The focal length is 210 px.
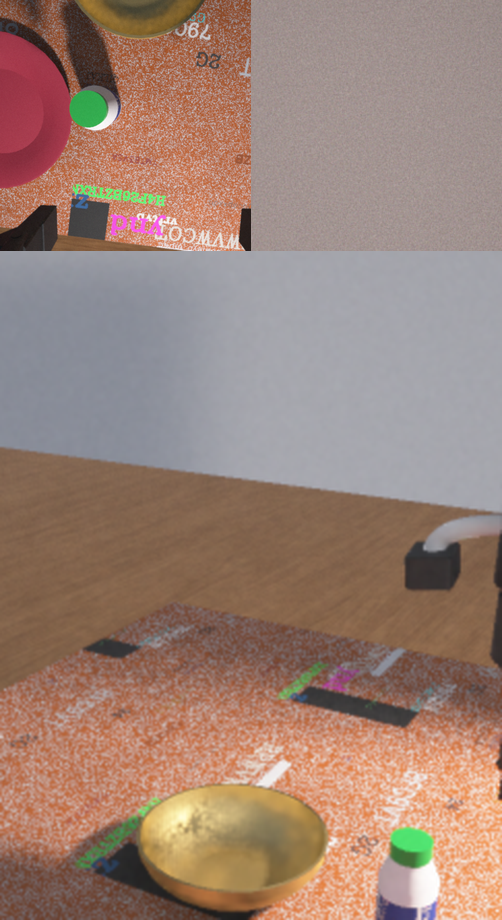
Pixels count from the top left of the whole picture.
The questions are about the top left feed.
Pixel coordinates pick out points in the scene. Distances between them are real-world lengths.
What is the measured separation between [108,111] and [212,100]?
0.488 ft

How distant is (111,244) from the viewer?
1.050m

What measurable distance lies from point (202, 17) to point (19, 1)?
222mm

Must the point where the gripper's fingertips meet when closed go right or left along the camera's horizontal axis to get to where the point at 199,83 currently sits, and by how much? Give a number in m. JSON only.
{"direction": "right", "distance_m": 0.079}

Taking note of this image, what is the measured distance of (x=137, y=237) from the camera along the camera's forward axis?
0.292 m

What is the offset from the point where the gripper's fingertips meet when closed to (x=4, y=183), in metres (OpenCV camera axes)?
(-0.163, 0.013, 0.143)

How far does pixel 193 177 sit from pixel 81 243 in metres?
0.974

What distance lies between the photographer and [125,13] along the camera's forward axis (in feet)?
0.841

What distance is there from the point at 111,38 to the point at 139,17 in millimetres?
42

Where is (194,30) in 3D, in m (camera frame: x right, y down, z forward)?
(0.085, -0.116, 0.259)

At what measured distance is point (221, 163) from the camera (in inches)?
10.87

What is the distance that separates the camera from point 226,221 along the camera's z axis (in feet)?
0.933

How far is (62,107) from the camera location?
0.852ft

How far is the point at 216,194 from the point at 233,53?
183 mm

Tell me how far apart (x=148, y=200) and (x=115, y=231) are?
62mm

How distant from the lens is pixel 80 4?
22.1cm

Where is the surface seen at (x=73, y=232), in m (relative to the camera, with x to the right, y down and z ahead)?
(-0.070, 0.146, 0.295)

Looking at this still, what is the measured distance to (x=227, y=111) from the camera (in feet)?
0.880

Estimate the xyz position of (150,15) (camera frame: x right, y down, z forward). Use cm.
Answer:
(3.0, -13.1, 25.5)

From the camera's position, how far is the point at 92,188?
0.287 meters
